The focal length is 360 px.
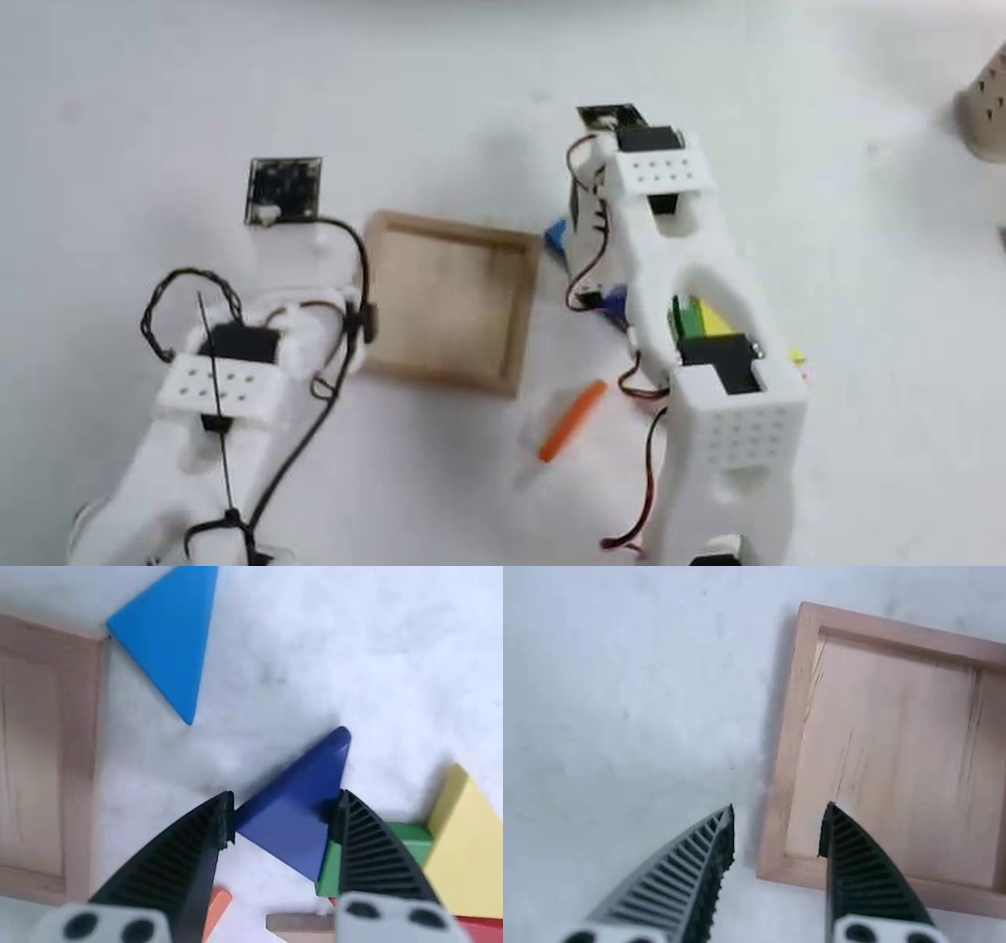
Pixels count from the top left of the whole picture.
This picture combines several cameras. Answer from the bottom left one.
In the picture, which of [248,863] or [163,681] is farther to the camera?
[248,863]

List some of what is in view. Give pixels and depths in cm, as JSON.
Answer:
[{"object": "white table", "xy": [314, 660], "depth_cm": 10.0}, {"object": "light blue triangle", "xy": [174, 632], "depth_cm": 9.2}, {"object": "dark blue triangle", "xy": [303, 800], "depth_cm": 11.4}, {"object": "square wooden tray", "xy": [77, 762], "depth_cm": 12.4}]

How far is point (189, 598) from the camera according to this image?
0.290 feet

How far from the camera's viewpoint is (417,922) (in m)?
0.07

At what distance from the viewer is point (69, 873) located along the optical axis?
154 millimetres

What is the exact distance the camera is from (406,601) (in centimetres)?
9.0

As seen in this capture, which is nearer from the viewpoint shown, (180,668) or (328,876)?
(180,668)

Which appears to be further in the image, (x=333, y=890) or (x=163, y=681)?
(x=333, y=890)

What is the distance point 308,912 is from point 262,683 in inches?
4.43

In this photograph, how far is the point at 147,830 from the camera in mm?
146

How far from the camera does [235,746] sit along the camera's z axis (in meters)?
0.12

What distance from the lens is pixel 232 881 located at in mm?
156

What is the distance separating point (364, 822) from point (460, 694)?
0.04 m

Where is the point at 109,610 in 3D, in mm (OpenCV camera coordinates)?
(-38, -38, 98)

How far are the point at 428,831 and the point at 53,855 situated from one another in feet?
0.49

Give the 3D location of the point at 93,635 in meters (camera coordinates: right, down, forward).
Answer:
(-0.040, -0.030, 0.095)

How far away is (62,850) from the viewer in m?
0.15

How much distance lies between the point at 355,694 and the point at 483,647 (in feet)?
0.11
